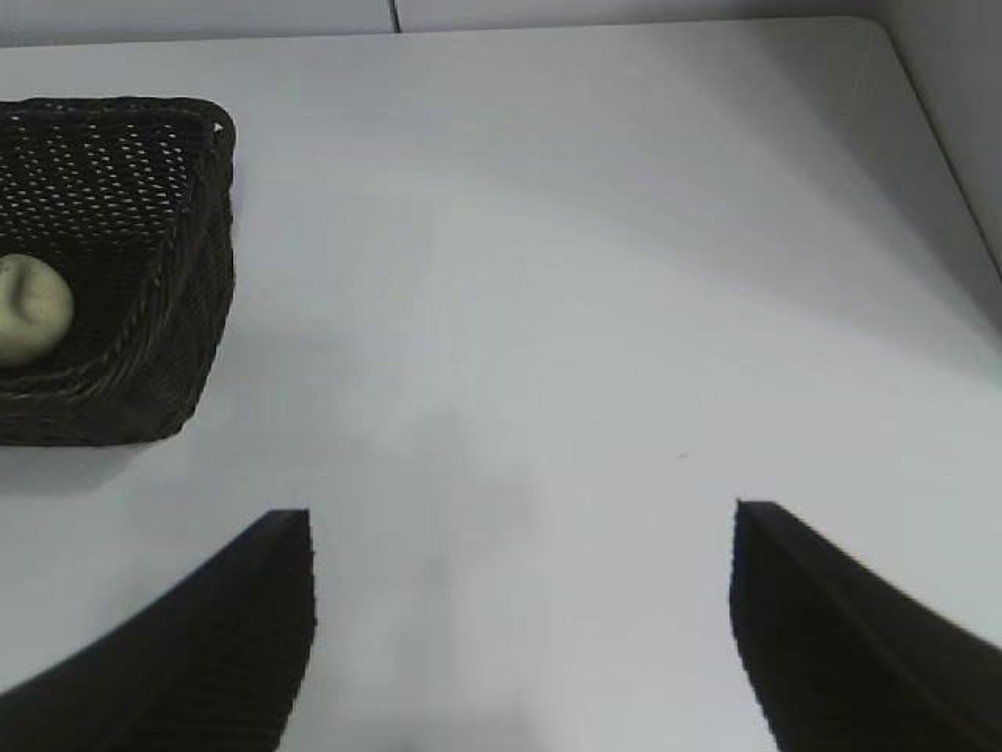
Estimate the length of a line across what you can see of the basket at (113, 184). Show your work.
Actual size: about 18.1 cm
Edge pixels: (117, 99), (117, 444)
Size in pixels = 444 - 99 = 345 px
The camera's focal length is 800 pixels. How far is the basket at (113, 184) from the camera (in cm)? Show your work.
Depth = focal length * actual size / size in pixels = 800 * 18.1 / 345 = 42.0 cm
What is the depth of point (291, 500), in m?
0.386
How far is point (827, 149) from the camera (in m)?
0.556
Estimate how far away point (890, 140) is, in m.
0.560
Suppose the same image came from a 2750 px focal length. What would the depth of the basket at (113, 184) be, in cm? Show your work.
Depth = focal length * actual size / size in pixels = 2750 * 18.1 / 345 = 144.3 cm
